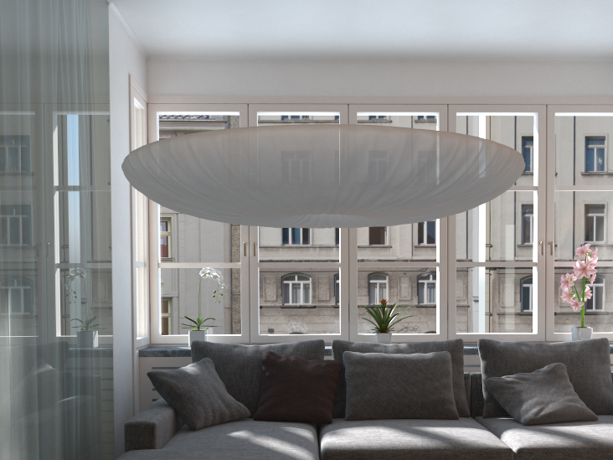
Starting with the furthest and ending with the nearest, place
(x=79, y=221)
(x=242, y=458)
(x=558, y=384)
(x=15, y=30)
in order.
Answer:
(x=558, y=384) → (x=79, y=221) → (x=242, y=458) → (x=15, y=30)

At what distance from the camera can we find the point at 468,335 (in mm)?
5095

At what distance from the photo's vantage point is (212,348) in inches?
177

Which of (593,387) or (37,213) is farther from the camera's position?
(593,387)

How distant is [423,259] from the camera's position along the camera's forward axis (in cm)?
5829

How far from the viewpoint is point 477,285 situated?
56.5 meters

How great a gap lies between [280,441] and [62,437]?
103 cm

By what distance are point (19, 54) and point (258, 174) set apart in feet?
4.28

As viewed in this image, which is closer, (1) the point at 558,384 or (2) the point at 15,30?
(2) the point at 15,30

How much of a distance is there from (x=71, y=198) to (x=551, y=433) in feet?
8.77

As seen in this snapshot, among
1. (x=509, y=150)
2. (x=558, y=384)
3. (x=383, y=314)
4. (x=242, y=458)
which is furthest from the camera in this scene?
(x=383, y=314)

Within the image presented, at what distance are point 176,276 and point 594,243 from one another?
3313 cm

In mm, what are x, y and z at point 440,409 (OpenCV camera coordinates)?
(775, 1029, 4164)

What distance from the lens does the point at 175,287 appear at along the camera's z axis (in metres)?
62.5

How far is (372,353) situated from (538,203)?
5.62 feet

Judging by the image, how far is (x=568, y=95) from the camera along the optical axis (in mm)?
5240

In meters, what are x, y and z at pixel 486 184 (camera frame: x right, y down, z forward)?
(0.59, -0.15, 2.47)

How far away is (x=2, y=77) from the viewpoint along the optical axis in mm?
2781

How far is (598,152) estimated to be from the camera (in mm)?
52198

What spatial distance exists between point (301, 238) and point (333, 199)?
2332 inches

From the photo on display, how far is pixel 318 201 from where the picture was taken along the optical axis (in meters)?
2.37

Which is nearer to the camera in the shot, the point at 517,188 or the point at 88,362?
the point at 88,362

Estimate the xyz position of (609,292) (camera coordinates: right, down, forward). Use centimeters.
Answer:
(2096, 431, 5053)
